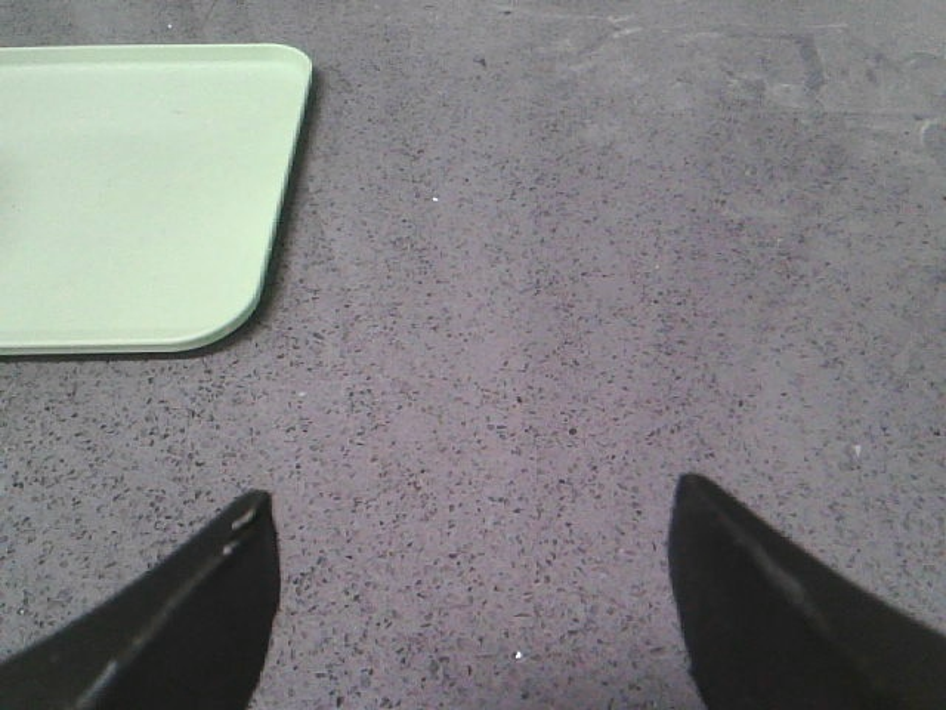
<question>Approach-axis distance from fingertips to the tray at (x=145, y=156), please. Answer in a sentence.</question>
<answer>Projected onto the approach axis, the distance from the fingertips to the tray at (x=145, y=156) comes to 34cm.</answer>
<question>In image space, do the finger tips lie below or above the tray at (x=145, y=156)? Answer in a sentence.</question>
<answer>The finger tips appear below the tray at (x=145, y=156) in the image.</answer>
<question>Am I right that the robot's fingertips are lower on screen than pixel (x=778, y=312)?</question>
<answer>Yes.</answer>
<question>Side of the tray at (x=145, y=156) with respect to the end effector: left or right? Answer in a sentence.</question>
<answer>The tray at (x=145, y=156) lies to the gripper's left.</answer>
